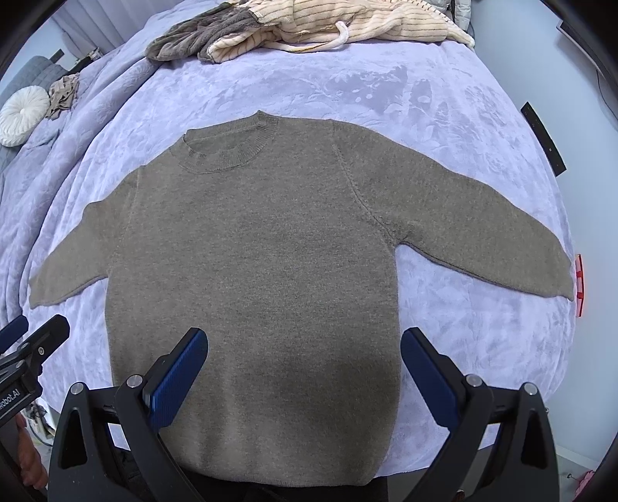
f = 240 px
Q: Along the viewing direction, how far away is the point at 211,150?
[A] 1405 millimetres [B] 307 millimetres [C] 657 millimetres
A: [B]
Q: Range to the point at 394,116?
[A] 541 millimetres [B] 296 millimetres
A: [B]
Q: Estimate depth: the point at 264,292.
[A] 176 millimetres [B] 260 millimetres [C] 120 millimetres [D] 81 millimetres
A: [B]
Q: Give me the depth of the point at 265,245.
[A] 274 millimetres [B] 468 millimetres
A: [A]
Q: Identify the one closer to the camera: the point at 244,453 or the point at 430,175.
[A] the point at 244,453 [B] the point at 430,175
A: [A]
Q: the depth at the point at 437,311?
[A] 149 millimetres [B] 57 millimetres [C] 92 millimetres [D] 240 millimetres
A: [D]
